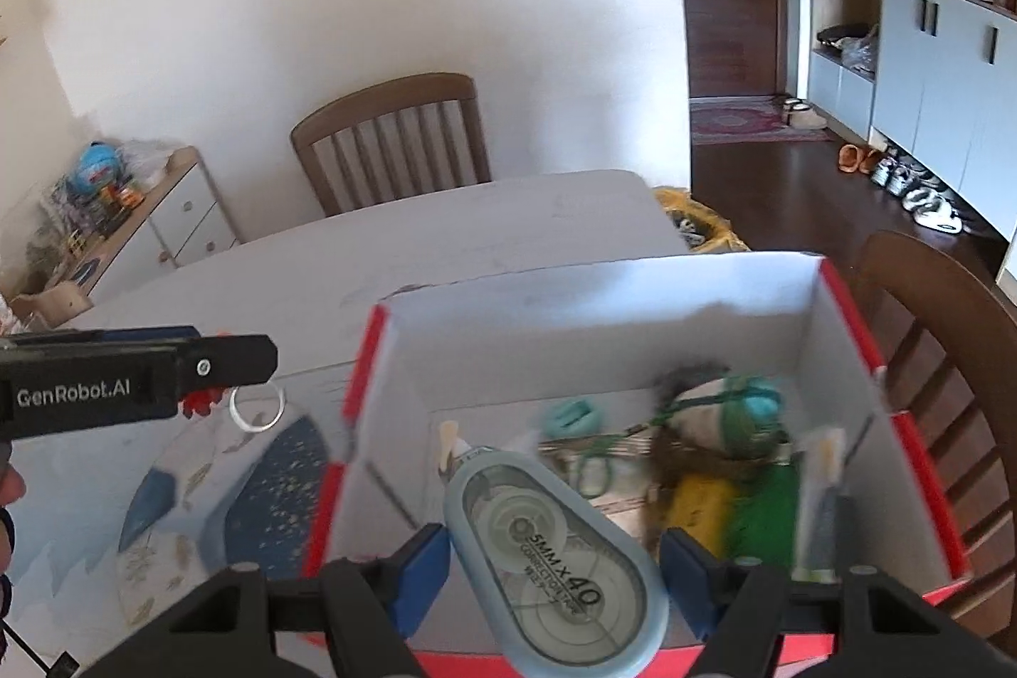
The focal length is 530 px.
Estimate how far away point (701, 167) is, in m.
2.12
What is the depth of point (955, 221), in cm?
156.9
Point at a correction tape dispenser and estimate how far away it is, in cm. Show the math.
Position in the image: (563, 554)
Edge pixels: (477, 598), (620, 533)
Apparent span = sqrt((620 - 477)^2 + (598 - 533)^2) = 157 px
True span ≈ 3.9 cm
Distance from the camera = focal length * true span / apparent span = 530 * 3.9 / 157 = 13.2 cm
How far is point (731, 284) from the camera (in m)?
0.31
